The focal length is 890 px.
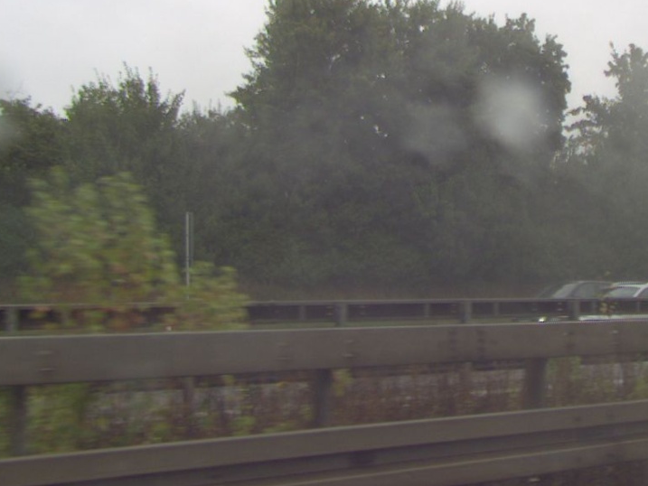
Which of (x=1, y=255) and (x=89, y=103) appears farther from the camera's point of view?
(x=89, y=103)

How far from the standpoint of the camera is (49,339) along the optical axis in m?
3.74

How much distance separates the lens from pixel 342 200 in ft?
104

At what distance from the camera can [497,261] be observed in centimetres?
3407

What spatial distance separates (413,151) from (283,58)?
6116 mm

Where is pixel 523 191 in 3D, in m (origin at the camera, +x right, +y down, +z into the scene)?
(8.29, -2.01, 36.17)

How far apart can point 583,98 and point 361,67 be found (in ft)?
61.0

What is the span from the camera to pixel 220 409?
15.5ft

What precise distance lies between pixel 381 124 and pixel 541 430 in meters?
29.5

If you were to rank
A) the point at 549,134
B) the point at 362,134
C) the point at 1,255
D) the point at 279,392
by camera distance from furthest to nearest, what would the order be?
the point at 549,134 → the point at 362,134 → the point at 1,255 → the point at 279,392

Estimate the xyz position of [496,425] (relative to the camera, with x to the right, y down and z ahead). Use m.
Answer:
(0.83, 0.85, 4.22)

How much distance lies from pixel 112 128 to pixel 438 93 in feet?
40.2

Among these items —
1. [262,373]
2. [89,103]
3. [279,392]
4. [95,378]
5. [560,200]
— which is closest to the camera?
[95,378]

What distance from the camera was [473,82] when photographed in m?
33.9

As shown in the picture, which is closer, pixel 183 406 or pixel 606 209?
pixel 183 406

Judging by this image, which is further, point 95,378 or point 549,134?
point 549,134

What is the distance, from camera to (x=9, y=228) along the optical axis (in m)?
27.3

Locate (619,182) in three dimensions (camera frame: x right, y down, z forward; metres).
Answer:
(12.90, -2.52, 37.82)

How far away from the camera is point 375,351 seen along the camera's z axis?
165 inches

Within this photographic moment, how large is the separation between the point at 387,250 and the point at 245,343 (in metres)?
28.1

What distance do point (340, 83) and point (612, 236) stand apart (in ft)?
46.2

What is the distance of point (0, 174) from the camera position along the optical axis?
91.0 ft

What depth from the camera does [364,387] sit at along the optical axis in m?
4.59
